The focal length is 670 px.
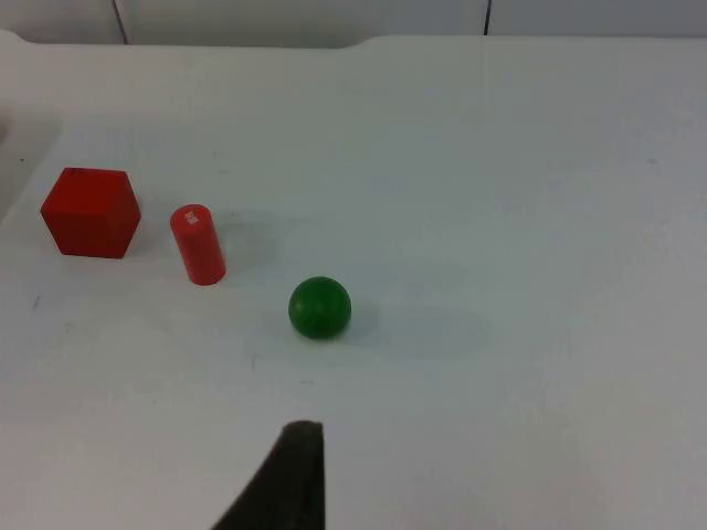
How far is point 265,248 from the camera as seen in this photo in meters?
0.533

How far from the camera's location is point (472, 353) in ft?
1.517

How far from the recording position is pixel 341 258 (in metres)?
0.524

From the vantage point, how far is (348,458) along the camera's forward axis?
0.414 meters

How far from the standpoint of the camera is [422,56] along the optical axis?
707mm

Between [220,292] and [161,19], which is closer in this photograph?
[220,292]

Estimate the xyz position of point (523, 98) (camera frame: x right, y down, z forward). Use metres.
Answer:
(0.165, -0.179, 0.655)

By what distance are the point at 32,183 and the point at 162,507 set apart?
33.4cm

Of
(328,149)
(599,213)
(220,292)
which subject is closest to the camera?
(220,292)

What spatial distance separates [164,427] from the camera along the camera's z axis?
1.416ft

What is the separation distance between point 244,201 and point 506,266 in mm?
223

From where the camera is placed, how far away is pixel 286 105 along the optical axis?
0.657 m

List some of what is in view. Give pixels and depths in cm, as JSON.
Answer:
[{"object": "ball", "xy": [318, 307], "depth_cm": 44.9}, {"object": "cube", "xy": [91, 212], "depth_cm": 49.3}]

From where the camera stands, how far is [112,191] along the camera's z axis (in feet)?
1.661

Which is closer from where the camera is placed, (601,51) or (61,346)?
(61,346)

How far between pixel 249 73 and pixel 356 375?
383 millimetres

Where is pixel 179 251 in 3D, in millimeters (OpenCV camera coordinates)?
(-125, -24, 488)

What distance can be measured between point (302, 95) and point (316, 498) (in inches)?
24.15
